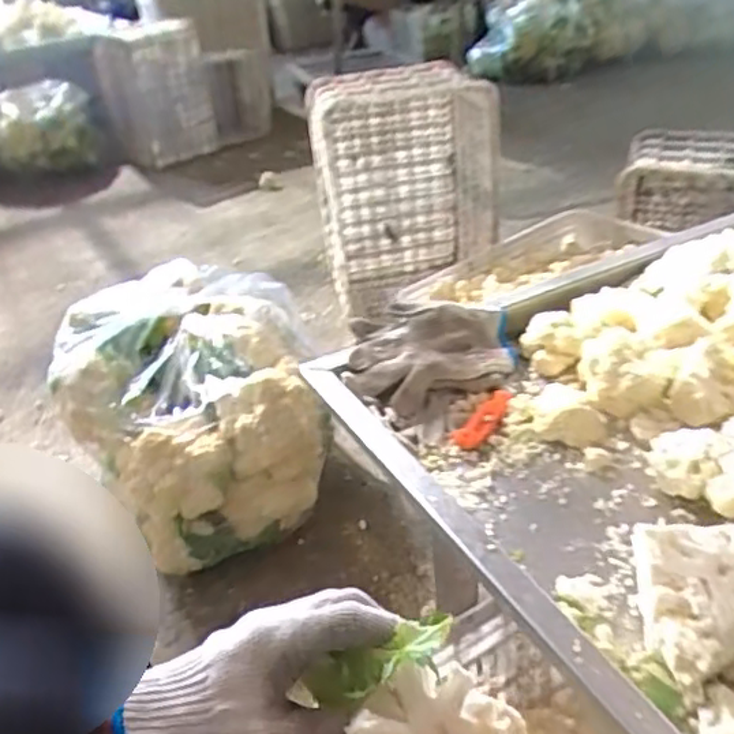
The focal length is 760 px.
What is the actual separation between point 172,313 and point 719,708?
1.071m

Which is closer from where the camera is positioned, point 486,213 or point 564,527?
point 564,527

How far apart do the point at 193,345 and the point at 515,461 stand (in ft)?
2.085

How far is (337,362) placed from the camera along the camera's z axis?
2.767 feet

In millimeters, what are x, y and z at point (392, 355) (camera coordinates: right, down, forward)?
(28, -13, 839)

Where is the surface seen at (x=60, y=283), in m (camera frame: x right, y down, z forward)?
(-0.988, -0.271, 2.459)

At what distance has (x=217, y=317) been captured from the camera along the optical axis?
124.5 centimetres

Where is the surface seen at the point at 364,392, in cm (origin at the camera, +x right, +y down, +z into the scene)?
(-0.2, 2.7, 81.9)

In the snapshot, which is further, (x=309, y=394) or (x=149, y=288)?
(x=149, y=288)

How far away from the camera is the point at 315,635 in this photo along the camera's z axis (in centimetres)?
42.3

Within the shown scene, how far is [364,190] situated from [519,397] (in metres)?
1.369

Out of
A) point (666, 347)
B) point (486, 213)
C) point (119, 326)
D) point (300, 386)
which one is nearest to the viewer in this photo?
point (666, 347)

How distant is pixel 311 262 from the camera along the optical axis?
219.7cm

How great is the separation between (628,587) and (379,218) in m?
1.614

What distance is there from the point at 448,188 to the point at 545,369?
119.7cm

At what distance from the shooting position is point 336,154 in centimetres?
208.8

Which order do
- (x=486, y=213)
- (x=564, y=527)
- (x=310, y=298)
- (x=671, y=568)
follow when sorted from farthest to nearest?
(x=310, y=298), (x=486, y=213), (x=564, y=527), (x=671, y=568)

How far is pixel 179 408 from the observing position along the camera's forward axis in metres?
1.124

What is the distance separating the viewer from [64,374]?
1.238 metres

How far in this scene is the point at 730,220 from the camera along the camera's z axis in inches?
43.58

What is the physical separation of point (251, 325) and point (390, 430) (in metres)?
0.483

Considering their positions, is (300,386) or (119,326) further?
(119,326)

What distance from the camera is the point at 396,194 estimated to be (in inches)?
80.95
